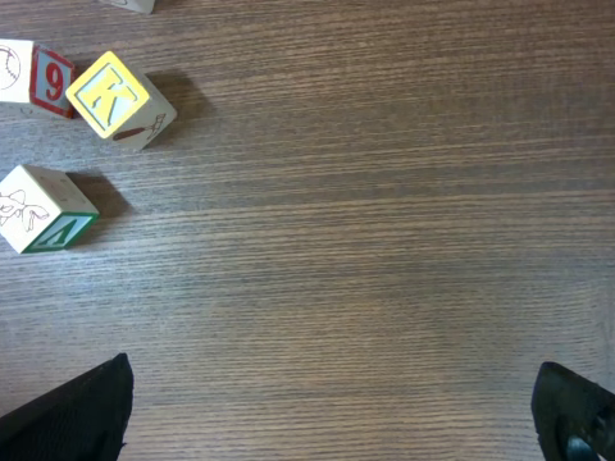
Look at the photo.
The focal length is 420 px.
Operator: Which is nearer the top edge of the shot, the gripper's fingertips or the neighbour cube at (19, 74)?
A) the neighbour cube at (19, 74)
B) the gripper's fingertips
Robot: A
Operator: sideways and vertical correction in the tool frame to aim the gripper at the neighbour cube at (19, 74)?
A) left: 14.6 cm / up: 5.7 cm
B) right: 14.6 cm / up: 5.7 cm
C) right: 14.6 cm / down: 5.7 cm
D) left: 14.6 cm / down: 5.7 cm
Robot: A
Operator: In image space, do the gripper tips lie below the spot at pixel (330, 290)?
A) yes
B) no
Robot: A
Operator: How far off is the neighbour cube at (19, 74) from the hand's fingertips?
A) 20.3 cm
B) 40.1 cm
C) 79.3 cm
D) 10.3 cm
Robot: A
